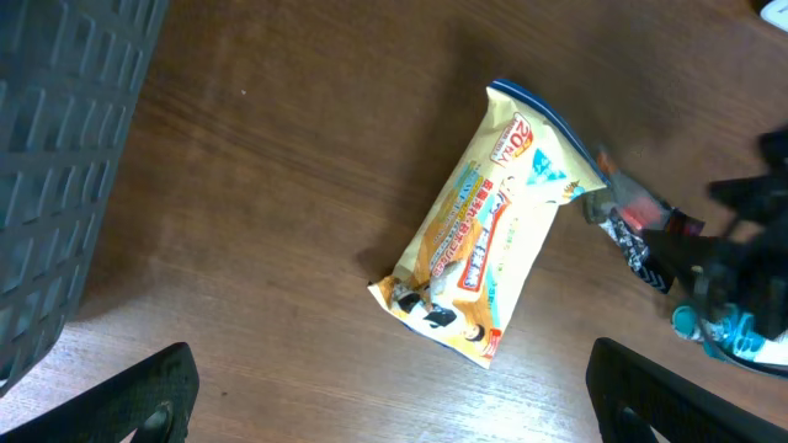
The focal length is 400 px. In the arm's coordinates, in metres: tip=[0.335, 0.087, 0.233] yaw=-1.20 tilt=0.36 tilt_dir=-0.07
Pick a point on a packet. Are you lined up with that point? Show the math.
Packet: at (450, 289)
Going straight down, the gripper lands at: (349, 223)
Error right in the picture: about 0.071 m
Error up in the picture: about -0.043 m
Picture right, in the arm's axes = (cos(yaw), sin(yaw)) = (cos(-1.20), sin(-1.20)) = (0.362, -0.932)
Picture up, in the arm's axes = (-sin(yaw), cos(yaw)) = (0.932, 0.362)
Move = error right * picture right + error up * picture up = 0.071 * (0.362, -0.932) + (-0.043) * (0.932, 0.362) = (-0.014, -0.082) m
Target = tip + move = (0.335, 0.087) + (-0.014, -0.082) = (0.321, 0.005) m
Length of the move = sqrt((-0.014)^2 + (-0.082)^2) = 0.083 m
Lined up (within 0.02 m)? 0.083 >= 0.02, so no
